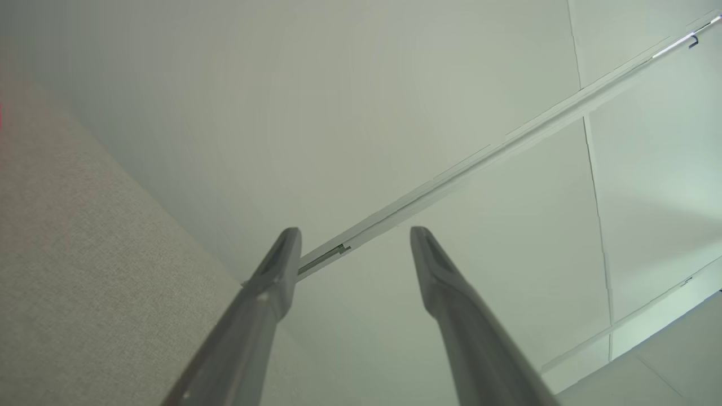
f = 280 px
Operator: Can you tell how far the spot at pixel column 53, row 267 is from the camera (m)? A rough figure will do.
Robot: ~0.19 meters.
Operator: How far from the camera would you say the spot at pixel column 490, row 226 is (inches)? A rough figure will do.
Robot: ~33 inches.
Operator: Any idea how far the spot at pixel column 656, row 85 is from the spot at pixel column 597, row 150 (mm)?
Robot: ~242 millimeters.
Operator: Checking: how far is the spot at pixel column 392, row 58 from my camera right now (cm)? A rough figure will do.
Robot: ~60 centimeters.
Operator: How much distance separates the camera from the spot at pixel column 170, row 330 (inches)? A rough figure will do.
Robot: ~10 inches.
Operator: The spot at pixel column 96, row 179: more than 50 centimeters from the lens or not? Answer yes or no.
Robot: No.
